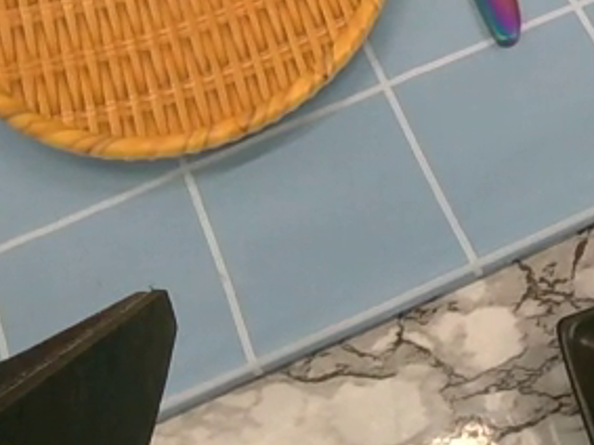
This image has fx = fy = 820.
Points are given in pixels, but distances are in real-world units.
Operator: How far would I have to move to get from the point at (x=185, y=28) to the point at (x=265, y=150) in a straight line?
Robot: Somewhere around 2.3in.
Operator: Tell me the distance from the camera to the point at (x=540, y=80).
Robot: 11.9in, roughly.
Operator: How far apart, point to point, are the point at (x=78, y=183) and the point at (x=540, y=80)?
Robot: approx 7.1in
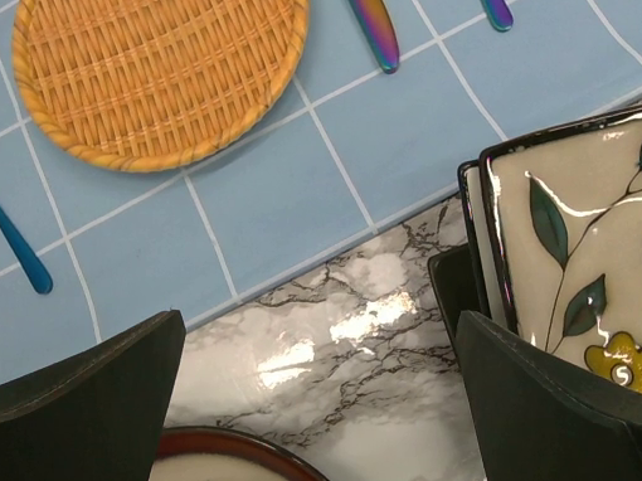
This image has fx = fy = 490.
Operator: How far would I have to move to get from the point at (x=117, y=124) to the point at (x=19, y=304) in a straight line?
Robot: Somewhere around 4.8in.
Operator: Tell me the distance from the camera to the point at (x=117, y=124).
Robot: 11.4in, roughly.
Operator: How far apart, point to point, are the point at (x=417, y=165) and the point at (x=59, y=351)?
Robot: approx 9.0in
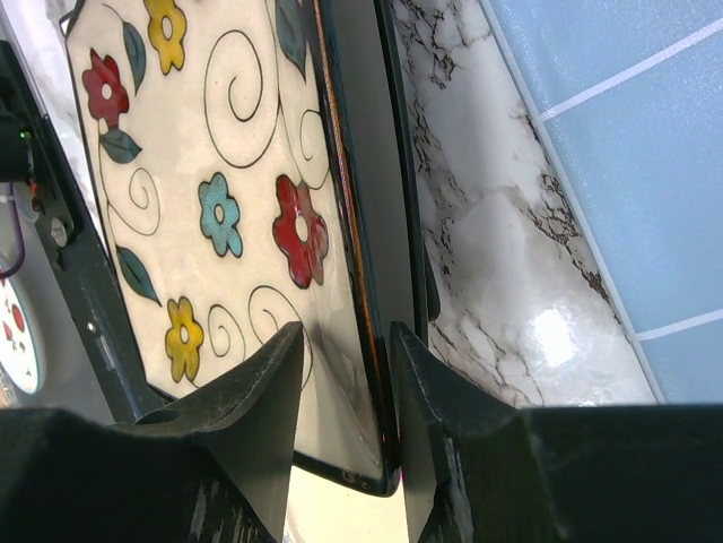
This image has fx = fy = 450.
Operator: How far would I have to move to get from the point at (x=390, y=256) to the point at (x=470, y=347) in a straight line?
Robot: Somewhere around 3.3in.
Operator: Tell me the distance from the camera to the point at (x=268, y=303).
Robot: 7.0in, roughly.
Operator: How far apart, point to point, are the point at (x=494, y=55) and the point at (x=599, y=373)?
Robot: approx 5.1in
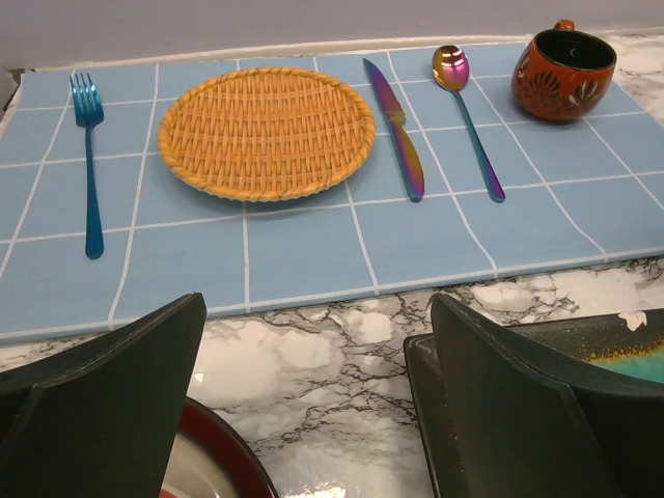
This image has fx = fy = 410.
Operator: How far would I have to move to get from the point at (x=423, y=150) to the point at (x=79, y=419) in a straight line?
Robot: Somewhere around 12.9in.
Operator: Tell me the distance from the camera to the point at (x=232, y=102).
Robot: 14.6in, roughly.
Operator: How far apart, point to point, are the point at (x=46, y=22) and the point at (x=544, y=93)?
Robot: approx 19.9in
